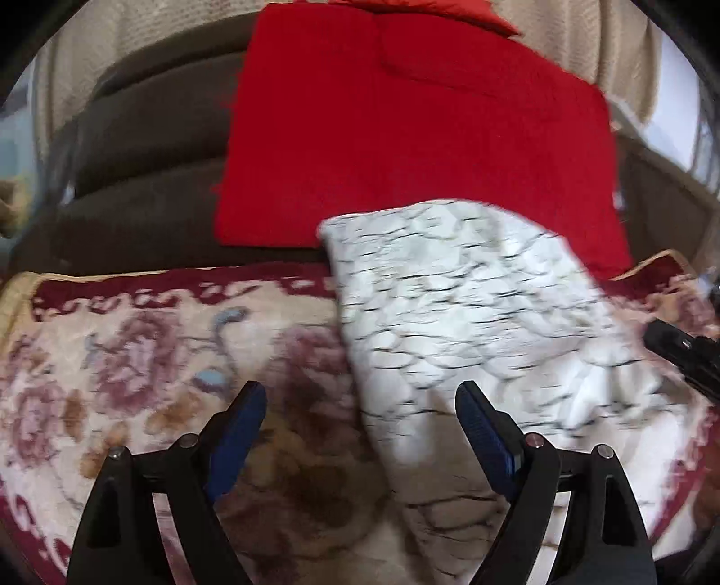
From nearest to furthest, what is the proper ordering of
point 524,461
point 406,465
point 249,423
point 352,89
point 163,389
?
point 524,461 → point 249,423 → point 406,465 → point 163,389 → point 352,89

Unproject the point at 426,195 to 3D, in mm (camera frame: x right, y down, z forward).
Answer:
(119, -194, 439)

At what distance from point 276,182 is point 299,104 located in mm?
165

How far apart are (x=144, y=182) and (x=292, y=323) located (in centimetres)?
47.7

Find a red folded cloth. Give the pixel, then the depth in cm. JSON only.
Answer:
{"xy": [405, 135], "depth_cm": 42.4}

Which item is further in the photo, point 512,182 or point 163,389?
point 512,182

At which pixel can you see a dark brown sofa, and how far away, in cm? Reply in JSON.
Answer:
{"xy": [149, 158], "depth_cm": 38.5}

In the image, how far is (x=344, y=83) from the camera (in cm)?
39.3

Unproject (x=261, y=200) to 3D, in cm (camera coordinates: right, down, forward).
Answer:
(-15.4, -17.4, 40.2)

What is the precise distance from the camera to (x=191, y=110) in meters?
0.369

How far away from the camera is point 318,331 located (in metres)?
0.242

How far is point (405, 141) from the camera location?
1.398 ft

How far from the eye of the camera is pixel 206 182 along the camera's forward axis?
38.9 cm

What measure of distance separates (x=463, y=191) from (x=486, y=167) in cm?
8.2

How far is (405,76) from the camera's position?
1.319 feet

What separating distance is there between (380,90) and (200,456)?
0.581 m

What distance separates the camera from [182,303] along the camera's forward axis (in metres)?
0.264

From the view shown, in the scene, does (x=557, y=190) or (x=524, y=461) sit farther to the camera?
(x=557, y=190)

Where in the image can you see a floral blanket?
[149, 360]

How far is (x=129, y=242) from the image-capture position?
15.10 inches
